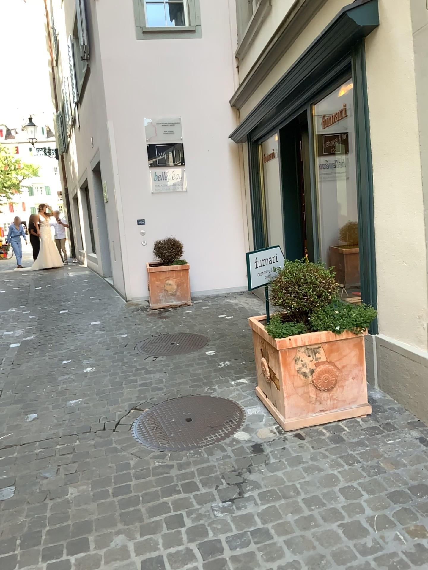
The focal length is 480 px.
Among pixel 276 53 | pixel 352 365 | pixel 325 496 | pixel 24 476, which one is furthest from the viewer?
pixel 276 53

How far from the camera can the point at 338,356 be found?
9.10ft

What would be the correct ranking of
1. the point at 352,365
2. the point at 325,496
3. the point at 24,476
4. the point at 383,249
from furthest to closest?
the point at 383,249
the point at 352,365
the point at 24,476
the point at 325,496

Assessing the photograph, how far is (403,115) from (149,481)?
2.37 m

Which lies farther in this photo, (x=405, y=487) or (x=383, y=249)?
(x=383, y=249)

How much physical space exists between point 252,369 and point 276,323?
3.16ft

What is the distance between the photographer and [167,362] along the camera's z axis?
4078 millimetres

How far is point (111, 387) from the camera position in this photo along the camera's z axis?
3.64 meters

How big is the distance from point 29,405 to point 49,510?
4.33 ft

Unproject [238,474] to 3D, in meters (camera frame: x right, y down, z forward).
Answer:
(0.12, 0.96, 2.40)

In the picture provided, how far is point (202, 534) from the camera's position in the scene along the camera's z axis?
201 centimetres

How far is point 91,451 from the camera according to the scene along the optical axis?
2742 millimetres

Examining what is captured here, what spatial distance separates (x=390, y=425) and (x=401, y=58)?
203cm

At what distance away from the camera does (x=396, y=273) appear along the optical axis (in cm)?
293

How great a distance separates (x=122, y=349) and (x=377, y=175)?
2769 millimetres

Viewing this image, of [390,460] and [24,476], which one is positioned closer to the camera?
[390,460]

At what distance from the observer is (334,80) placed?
336 cm

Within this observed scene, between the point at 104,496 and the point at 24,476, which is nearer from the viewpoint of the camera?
the point at 104,496

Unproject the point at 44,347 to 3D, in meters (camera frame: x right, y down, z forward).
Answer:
(-1.72, 0.65, 4.81)

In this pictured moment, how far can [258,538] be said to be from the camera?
1948 mm

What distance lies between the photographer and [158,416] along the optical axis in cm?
312

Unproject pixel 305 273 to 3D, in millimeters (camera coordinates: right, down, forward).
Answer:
(540, -56, 2840)

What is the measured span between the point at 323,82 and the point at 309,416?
2.39m
